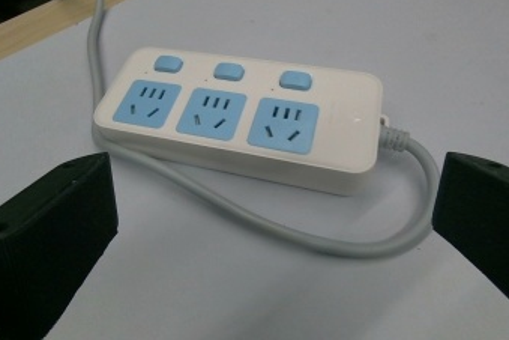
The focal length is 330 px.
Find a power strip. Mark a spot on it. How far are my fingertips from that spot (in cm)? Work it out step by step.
Where the fingertips would meet: at (280, 165), depth ≈ 11.2 cm
Power strip: at (240, 127), depth ≈ 18.1 cm
Forward = object depth - fingertip depth = 18.1 - 11.2 = 6.9 cm
Right of the fingertips ≈ -1.5 cm
Down from the fingertips ≈ -2.0 cm
Total distance = sqrt(forward^2 + right^2 + down^2) = sqrt(6.9^2 + (-1.5)^2 + (-2.0)^2) = 7.3 cm
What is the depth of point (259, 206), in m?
0.187
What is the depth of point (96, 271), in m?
0.177
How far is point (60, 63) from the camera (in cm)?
27.0
